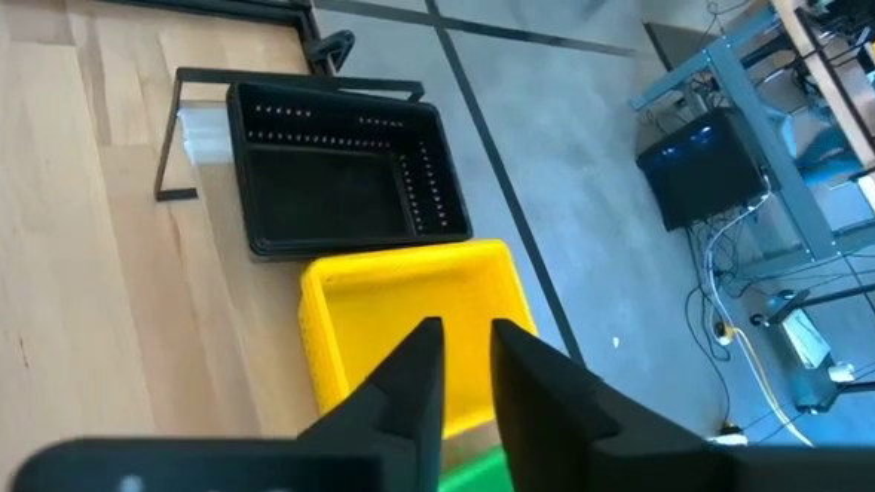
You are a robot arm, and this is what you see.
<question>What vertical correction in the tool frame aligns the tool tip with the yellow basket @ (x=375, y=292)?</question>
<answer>down: 7.6 centimeters</answer>
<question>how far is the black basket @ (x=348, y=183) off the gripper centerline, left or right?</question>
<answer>left: 6.6 centimeters</answer>
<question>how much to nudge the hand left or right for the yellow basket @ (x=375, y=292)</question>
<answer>left: 4.0 centimeters</answer>
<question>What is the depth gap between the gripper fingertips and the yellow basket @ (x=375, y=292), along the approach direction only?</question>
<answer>20.1 centimeters</answer>
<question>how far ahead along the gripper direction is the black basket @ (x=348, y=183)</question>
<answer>28.1 centimeters</answer>
